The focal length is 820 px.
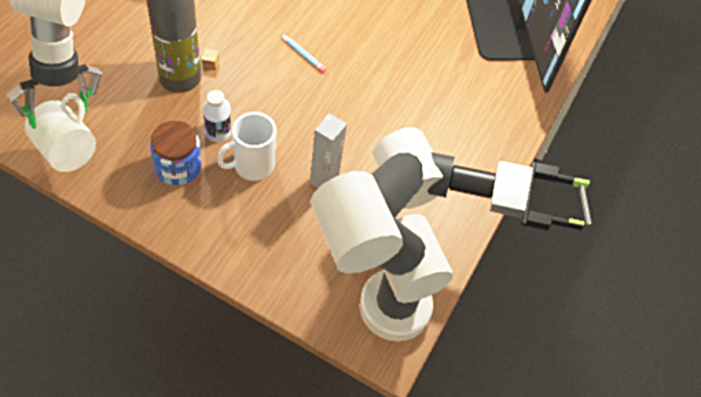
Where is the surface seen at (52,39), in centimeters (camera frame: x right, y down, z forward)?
(-48.0, -25.7, 128.0)

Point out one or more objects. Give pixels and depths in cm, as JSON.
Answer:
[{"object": "box", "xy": [327, 150], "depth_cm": 143.0}, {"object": "bottle", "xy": [216, 117], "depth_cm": 151.8}]

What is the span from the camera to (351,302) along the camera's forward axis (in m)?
1.435

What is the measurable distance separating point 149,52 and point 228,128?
0.279m

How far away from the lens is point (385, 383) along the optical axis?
4.480 ft

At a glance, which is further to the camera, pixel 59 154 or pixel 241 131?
pixel 241 131

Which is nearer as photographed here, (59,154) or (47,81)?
(47,81)

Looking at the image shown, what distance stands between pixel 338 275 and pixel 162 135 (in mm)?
407

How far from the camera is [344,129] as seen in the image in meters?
1.424

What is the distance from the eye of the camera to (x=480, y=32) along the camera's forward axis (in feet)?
5.856

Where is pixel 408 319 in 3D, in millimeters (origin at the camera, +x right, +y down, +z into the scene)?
(97, 203, 1391)

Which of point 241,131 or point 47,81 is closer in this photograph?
point 47,81

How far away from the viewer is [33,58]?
131.5 cm

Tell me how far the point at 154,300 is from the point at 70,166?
3.239ft

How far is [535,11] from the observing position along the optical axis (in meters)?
1.646

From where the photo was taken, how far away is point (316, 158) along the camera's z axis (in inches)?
57.96

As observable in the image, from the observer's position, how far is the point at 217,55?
166.9 cm

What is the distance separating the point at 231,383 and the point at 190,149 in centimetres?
100.3
